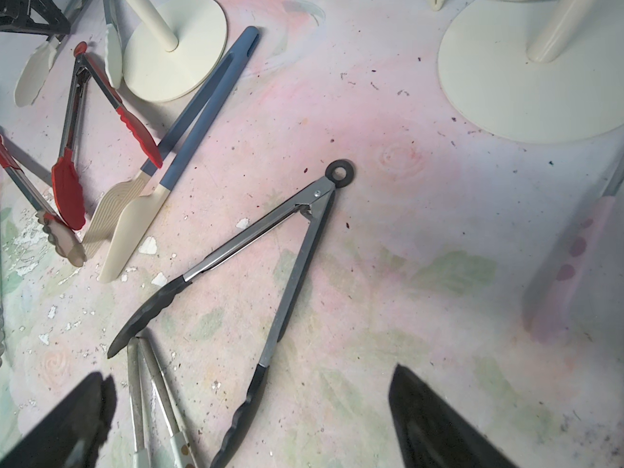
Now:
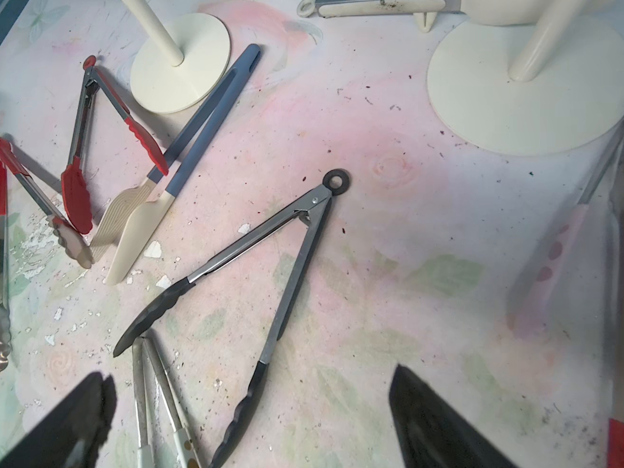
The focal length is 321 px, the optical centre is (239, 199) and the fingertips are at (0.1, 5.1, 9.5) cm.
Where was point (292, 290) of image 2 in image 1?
[293, 289]
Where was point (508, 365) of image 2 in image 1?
[524, 369]
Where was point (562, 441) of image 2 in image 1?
[583, 450]
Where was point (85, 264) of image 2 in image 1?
[76, 262]
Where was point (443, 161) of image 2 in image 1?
[455, 150]
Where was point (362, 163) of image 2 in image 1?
[367, 152]
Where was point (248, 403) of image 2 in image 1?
[247, 407]
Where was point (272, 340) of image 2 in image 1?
[272, 341]
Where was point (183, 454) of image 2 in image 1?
[180, 459]
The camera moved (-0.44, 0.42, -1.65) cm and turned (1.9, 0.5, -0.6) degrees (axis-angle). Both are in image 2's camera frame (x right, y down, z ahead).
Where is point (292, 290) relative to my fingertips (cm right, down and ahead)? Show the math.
Match in image 1: (293, 289)
Lens distortion: small
Corrected for the turn = (293, 289) rotated by (-1.9, -0.5, 0.6) degrees = (290, 301)
Disparity in y = 301 - 290 = 11 px
Pixels from centre = 301 - 199 = 102 px
Depth = (focal length · move down - pixels from centre · move ahead) / disparity = (321 · 0.42 - 102 · (-1.65)) / 11 = (134.82 - (-168.3)) / 11 = 303.12 / 11 = 27.6 cm
Right of the camera ≈ 4.5 cm
Down from the camera ≈ 7.3 cm
Offset = (right, down, depth) - fingertips = (4.5, 7.3, 27.6) - (0.1, 5.1, 9.5) = (4.4, 2.2, 18.1) cm
Between the fingers? no
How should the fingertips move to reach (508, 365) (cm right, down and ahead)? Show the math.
Match in image 1: (524, 369)
Lens distortion: small
Corrected for the turn = (524, 369) rotated by (-1.9, -0.5, 0.6) degrees = (522, 385)
Disparity in y = 385 - 365 = 20 px
Pixels from centre = 385 - 199 = 186 px
Depth = (focal length · move down - pixels from centre · move ahead) / disparity = (321 · 0.42 - 186 · (-1.65)) / 20 = (134.82 - (-306.9)) / 20 = 441.72 / 20 = 22.1 cm
Right of the camera ≈ 18.5 cm
Down from the camera ≈ 10.7 cm
Offset = (right, down, depth) - fingertips = (18.5, 10.7, 22.1) - (0.1, 5.1, 9.5) = (18.4, 5.6, 12.6) cm
Between the fingers? no
